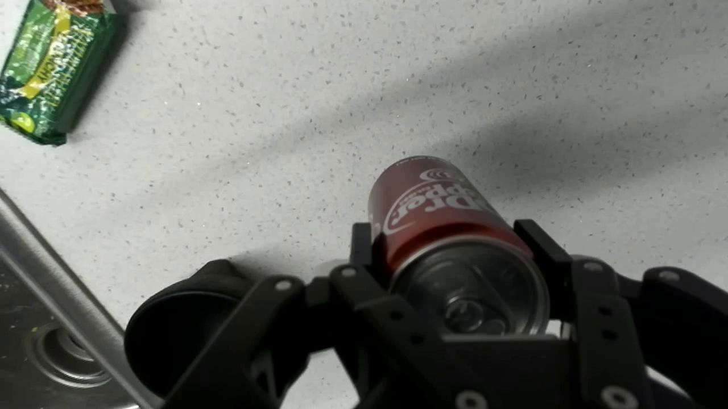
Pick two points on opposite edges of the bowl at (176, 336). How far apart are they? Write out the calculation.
Real span ≈ 9.0 cm
Opposite edges: (135, 373), (215, 271)
Span in the image = sqrt((215 - 135)^2 + (373 - 271)^2) = 130 px
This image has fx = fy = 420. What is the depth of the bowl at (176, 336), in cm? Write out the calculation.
Distance = focal length * real span / span in the image = 420 * 9.0 / 130 = 29.1 cm
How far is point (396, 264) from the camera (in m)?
0.13
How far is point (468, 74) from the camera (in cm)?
28.0
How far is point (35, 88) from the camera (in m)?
0.26
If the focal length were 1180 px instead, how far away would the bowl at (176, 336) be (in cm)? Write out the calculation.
Distance = focal length * real span / span in the image = 1180 * 9.0 / 130 = 81.7 cm
